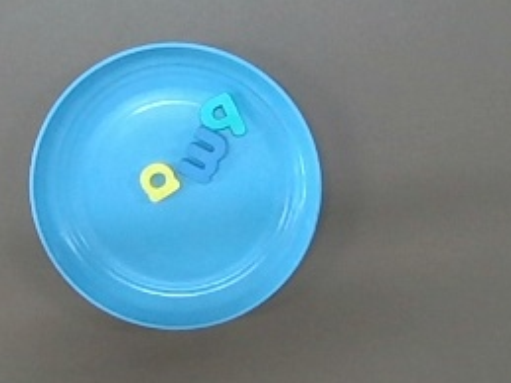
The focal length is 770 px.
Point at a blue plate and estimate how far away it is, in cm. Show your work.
Location: (186, 259)
Edge pixels: (30, 186), (320, 186)
Span in pixels = 320 − 30 = 290 px
Actual span ≈ 19.7 cm
Distance = focal length × actual span ÷ span in pixels = 770 × 19.7 ÷ 290 = 52.3 cm
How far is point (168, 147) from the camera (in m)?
0.53
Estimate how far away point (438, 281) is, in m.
0.55
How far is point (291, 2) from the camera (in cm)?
52.1
